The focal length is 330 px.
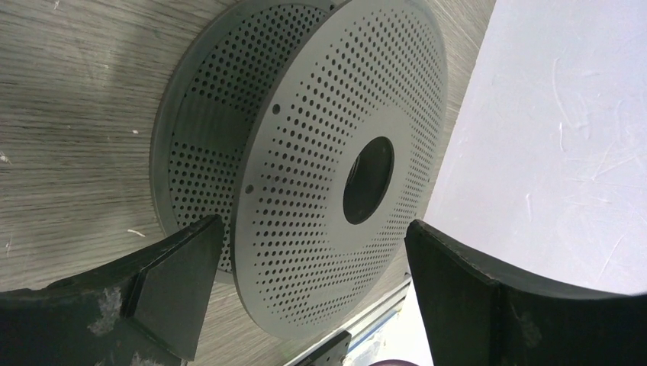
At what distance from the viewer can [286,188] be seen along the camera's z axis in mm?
132

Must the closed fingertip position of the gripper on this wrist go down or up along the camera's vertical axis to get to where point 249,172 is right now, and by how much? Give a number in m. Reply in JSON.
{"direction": "up", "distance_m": 0.023}

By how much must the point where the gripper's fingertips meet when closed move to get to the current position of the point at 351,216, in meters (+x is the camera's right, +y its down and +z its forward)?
(0.022, -0.001, 0.045)

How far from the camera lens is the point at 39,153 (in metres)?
0.121

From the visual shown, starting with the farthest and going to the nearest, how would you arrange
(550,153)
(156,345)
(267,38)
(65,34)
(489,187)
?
(489,187)
(550,153)
(267,38)
(65,34)
(156,345)

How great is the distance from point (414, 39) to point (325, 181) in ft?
0.297

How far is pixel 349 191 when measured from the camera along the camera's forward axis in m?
0.203

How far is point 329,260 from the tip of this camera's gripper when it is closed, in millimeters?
41

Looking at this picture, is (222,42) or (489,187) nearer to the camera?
(222,42)

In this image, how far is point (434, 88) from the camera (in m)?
0.213

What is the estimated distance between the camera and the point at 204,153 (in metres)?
0.173

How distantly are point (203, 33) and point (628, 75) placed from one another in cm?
50.2

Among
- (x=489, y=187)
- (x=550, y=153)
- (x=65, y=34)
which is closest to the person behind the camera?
(x=65, y=34)

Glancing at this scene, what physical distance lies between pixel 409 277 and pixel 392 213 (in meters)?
0.400

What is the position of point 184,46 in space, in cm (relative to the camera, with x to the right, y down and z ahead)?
(-6.1, -6.4, 14.9)

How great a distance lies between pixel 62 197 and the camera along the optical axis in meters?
0.132

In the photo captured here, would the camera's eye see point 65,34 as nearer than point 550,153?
Yes

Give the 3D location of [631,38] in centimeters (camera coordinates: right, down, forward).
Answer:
(37.7, -18.0, 39.6)

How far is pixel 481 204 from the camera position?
0.505 meters

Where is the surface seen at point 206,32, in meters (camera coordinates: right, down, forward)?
(-0.052, -0.072, 0.152)

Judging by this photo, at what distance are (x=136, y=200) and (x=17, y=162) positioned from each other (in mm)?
47

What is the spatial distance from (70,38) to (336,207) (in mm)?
128

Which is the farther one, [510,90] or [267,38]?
[510,90]

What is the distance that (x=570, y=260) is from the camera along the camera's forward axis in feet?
1.460

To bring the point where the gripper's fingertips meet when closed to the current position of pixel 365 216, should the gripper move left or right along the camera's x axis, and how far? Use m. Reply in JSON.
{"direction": "right", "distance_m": 0.032}

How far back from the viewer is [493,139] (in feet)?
1.595

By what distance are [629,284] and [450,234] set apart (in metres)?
0.221
